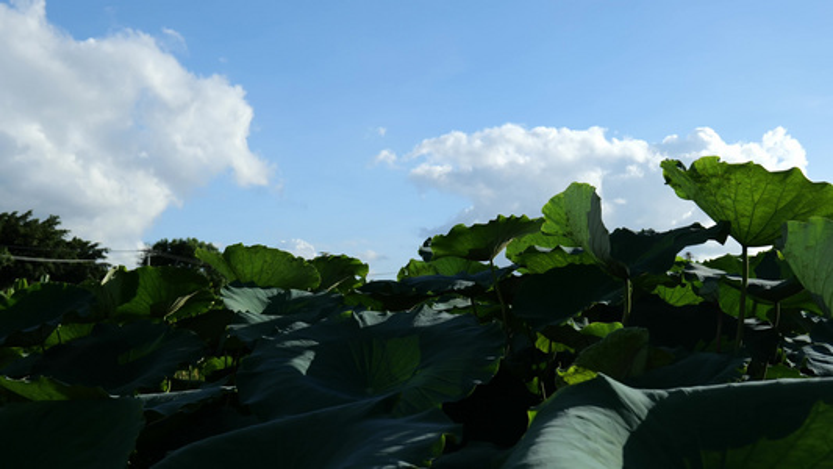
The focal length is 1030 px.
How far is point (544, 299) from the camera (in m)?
3.166
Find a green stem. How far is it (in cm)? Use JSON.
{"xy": [743, 299], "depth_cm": 309.2}
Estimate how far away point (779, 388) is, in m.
2.952
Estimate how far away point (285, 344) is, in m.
3.100
